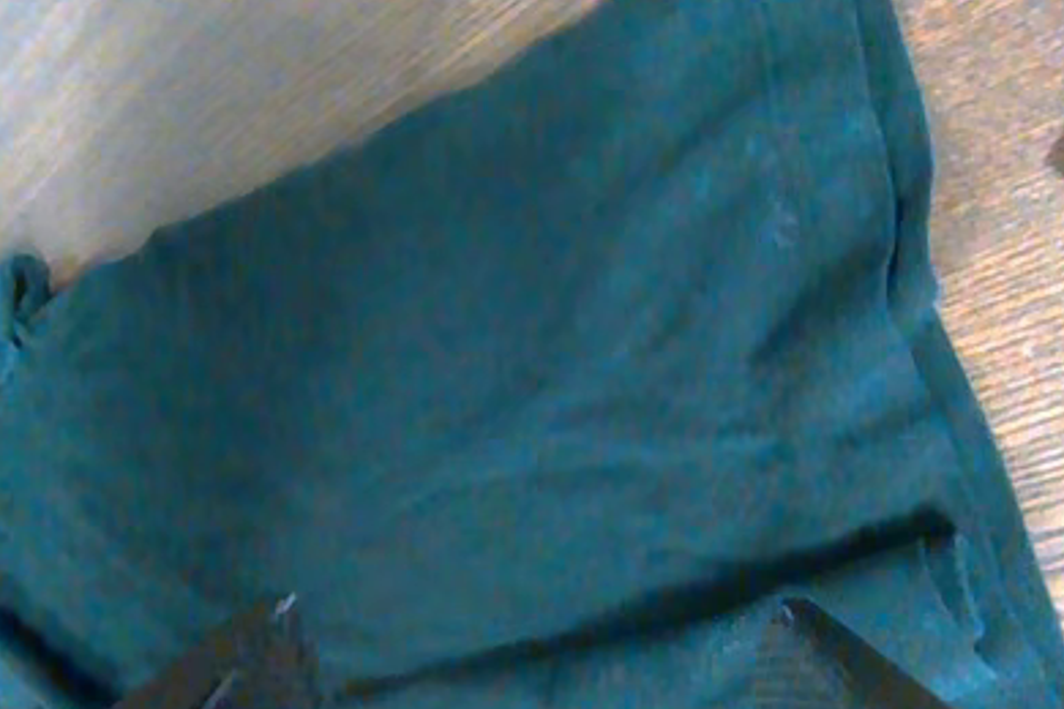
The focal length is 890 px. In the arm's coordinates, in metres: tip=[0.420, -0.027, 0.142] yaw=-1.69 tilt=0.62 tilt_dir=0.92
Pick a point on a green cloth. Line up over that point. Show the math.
Green cloth: at (516, 391)
Spot straight below the gripper: (842, 398)
Gap right in the image ~ -0.096 m
Gap up in the image ~ -0.011 m
Image right, in the arm's axes = (cos(yaw), sin(yaw)) = (cos(-1.69), sin(-1.69)) = (-0.119, -0.993)
Image up, in the arm's axes = (-sin(yaw), cos(yaw)) = (0.993, -0.119)
Move = gap right * image right + gap up * image up = -0.096 * (-0.119, -0.993) + (-0.011) * (0.993, -0.119) = (0.001, 0.097) m
New position = tip + move = (0.420, -0.027) + (0.001, 0.097) = (0.421, 0.070) m
Distance to move = sqrt(0.001**2 + 0.097**2) = 0.097 m
Already lined up (within 0.02 m)? 0.097 >= 0.02, so no
